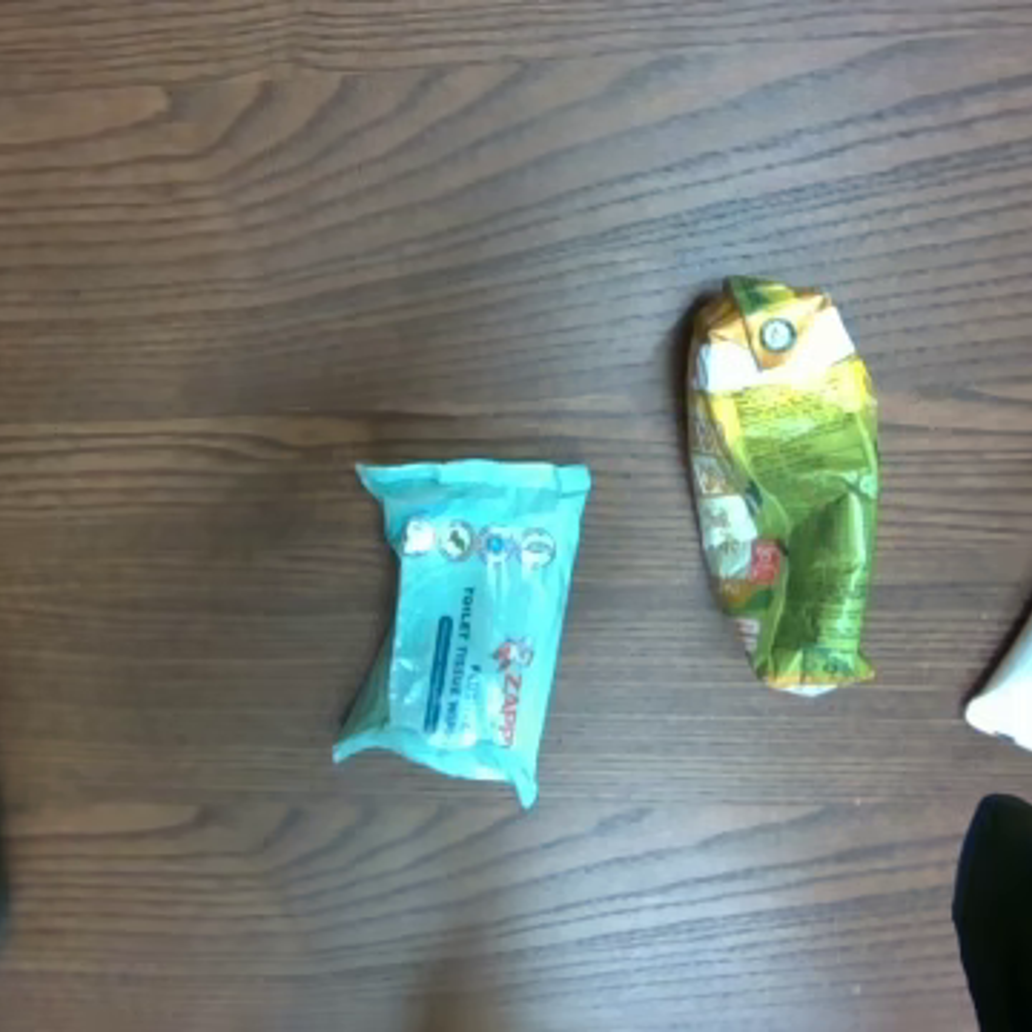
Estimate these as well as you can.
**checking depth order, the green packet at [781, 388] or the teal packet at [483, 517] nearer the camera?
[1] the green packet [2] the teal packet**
[1]

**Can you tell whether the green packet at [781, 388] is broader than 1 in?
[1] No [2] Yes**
[2]

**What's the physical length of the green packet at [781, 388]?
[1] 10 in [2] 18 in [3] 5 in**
[3]

